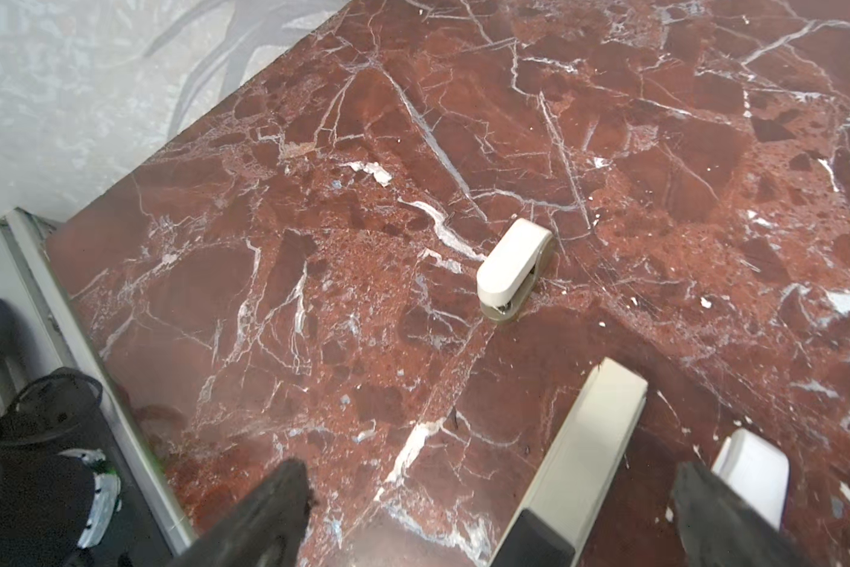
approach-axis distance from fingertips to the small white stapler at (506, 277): 15 centimeters
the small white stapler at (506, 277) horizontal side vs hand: Right
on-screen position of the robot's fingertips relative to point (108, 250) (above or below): Below
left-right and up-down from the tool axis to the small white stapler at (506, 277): Right 1 centimeter, then down 4 centimeters
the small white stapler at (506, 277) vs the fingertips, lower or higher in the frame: Higher
